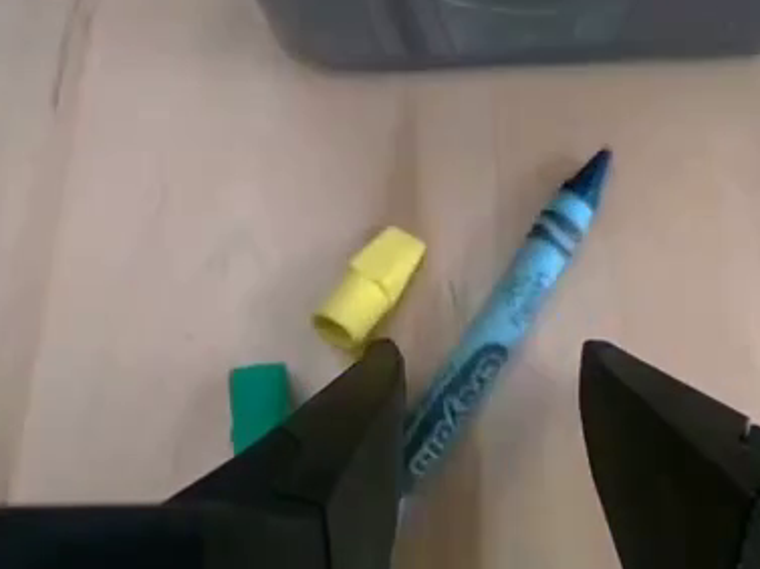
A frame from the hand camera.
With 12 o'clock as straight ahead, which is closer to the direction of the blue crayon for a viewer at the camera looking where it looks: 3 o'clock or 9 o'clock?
3 o'clock
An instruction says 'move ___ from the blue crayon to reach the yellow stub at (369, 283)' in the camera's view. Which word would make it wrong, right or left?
right
